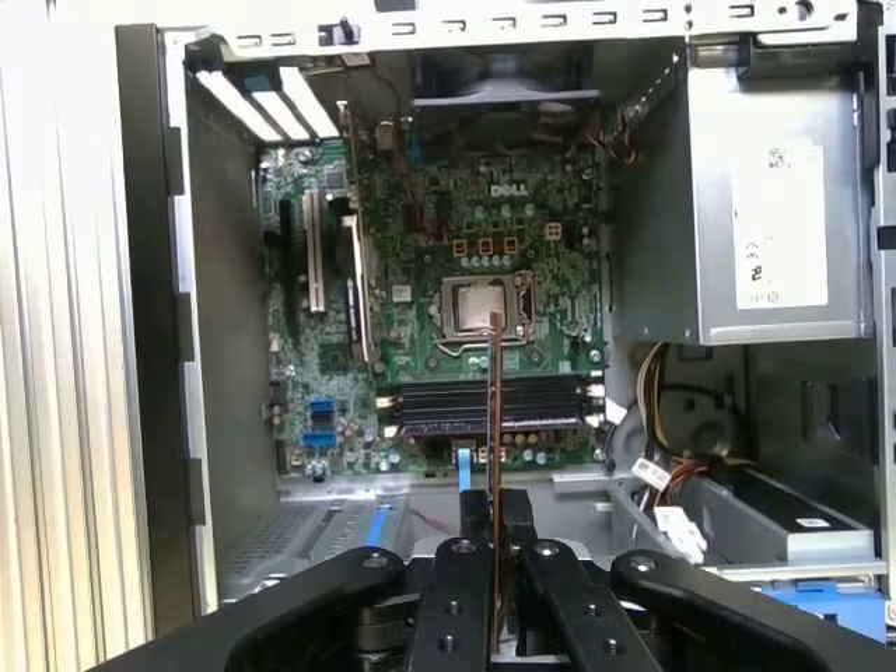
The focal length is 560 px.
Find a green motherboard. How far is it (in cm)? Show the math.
Pixel: (471, 238)
Edges: (269, 311), (600, 297)
Size in the image = √((600 − 269)² + (311 − 297)²) = 331 px
Physical size ≈ 24.1 cm
Distance = focal length × physical size ÷ size in the image = 560 × 24.1 ÷ 331 = 40.8 cm
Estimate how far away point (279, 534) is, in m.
0.352
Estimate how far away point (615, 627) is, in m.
0.088
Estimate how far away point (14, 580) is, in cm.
43.2
